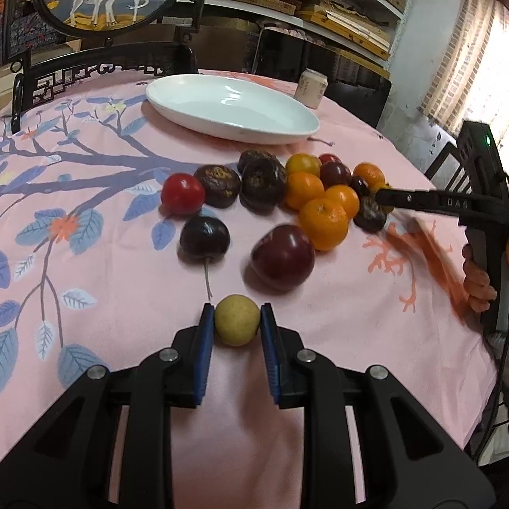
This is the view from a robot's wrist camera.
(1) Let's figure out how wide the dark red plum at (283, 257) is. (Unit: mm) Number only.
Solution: 39
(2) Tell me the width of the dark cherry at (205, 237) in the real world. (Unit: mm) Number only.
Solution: 30
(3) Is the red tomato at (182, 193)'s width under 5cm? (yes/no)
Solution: yes
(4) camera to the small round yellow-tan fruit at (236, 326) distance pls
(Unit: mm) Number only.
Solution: 107
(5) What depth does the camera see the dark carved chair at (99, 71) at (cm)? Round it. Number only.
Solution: 31
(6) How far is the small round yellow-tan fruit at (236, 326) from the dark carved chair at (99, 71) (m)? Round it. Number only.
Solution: 0.50
